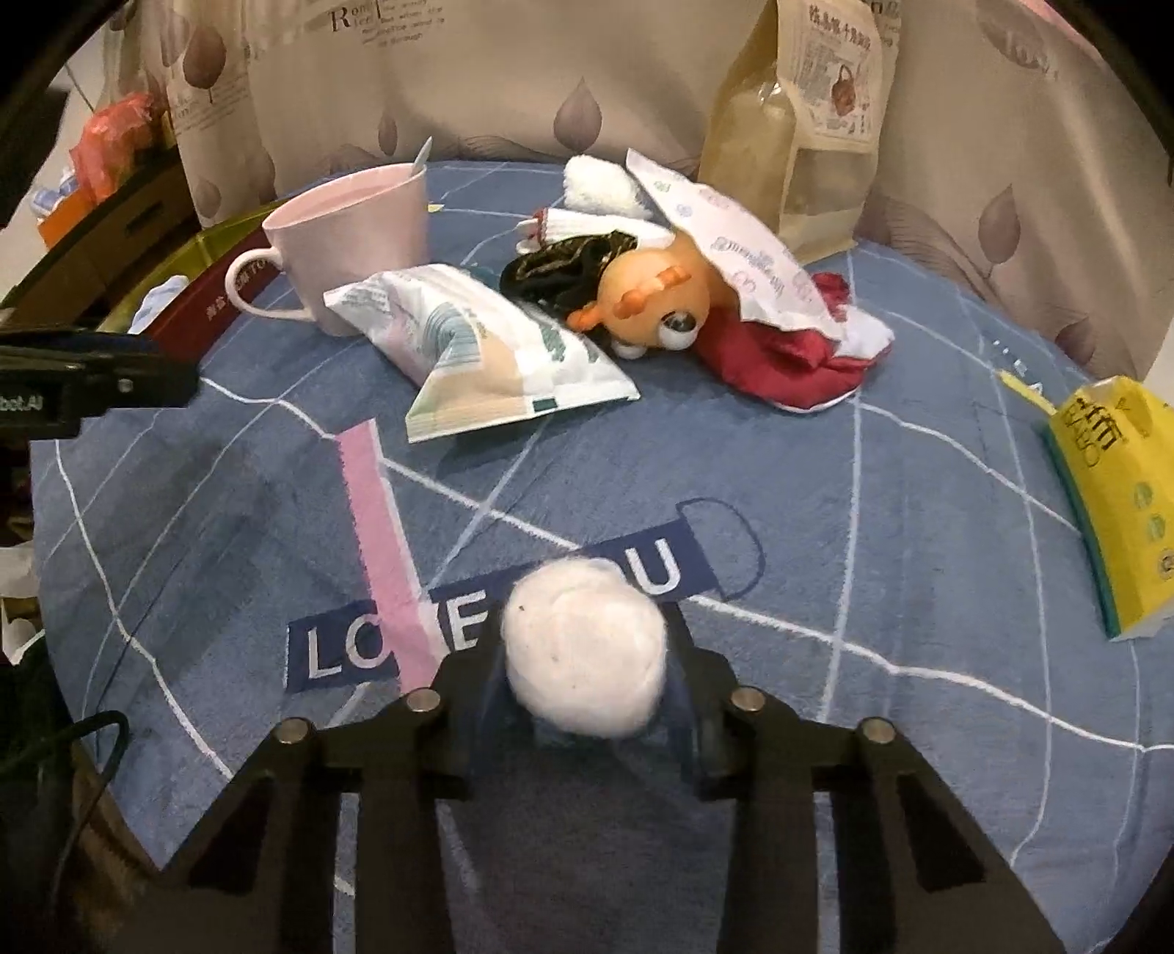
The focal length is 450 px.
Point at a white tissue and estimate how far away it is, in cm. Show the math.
Location: (585, 641)
Endpoints: (505, 647), (665, 647)
Apparent size = 665 − 505 = 160 px
True size ≈ 3.5 cm
Depth = focal length × true size ÷ apparent size = 450 × 3.5 ÷ 160 = 9.8 cm
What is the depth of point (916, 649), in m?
0.117
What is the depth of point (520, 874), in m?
0.084
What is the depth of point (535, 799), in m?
0.097
